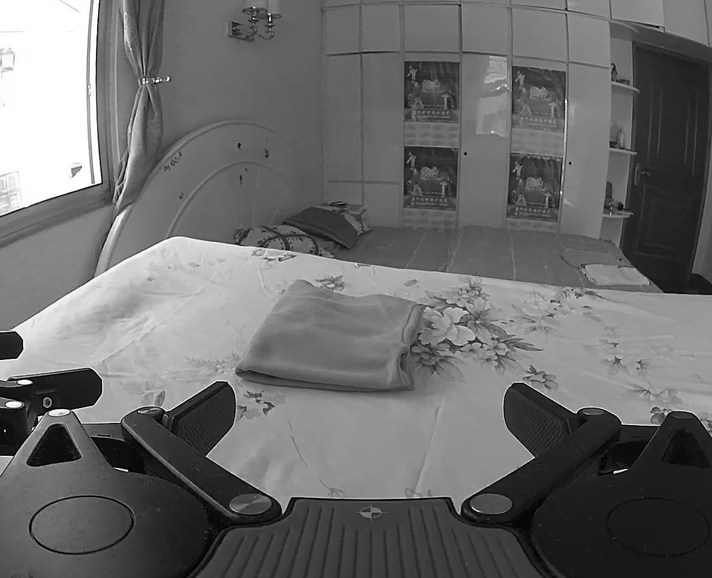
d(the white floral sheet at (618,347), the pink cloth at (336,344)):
1.6 feet
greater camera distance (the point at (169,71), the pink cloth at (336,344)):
The point at (169,71)
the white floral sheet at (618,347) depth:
1.9 feet
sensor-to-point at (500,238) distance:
6.9 feet
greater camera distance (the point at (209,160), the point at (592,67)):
The point at (592,67)
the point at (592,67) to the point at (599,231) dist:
3.9 feet
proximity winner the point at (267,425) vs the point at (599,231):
The point at (267,425)
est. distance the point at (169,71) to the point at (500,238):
5.9 feet
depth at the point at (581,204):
8.4 feet
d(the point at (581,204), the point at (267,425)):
9.2 feet
